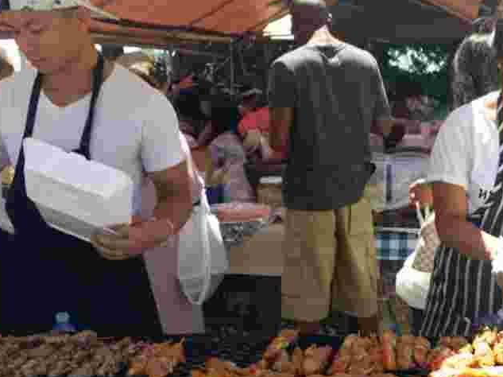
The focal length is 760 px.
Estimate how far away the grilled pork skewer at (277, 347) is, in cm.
252.3
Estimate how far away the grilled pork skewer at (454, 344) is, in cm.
252.7
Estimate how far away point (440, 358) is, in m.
2.400
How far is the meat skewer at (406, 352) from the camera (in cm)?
242.6
